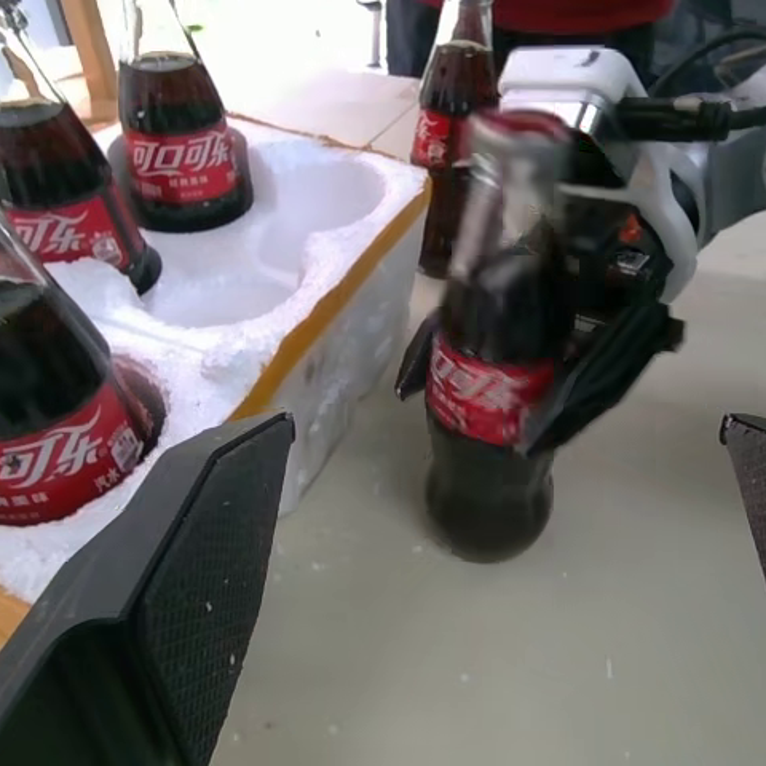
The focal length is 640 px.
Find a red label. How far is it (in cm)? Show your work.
Location: (485, 399)
Edge pixels: (427, 382), (533, 405)
Size in the image = √((533 − 427)² + (405 − 382)²) = 108 px
Actual size ≈ 4.0 cm
Distance from the camera = focal length × actual size ÷ size in the image = 640 × 4.0 ÷ 108 = 23.7 cm
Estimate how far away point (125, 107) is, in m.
0.286
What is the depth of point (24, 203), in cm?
23.4
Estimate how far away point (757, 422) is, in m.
0.096
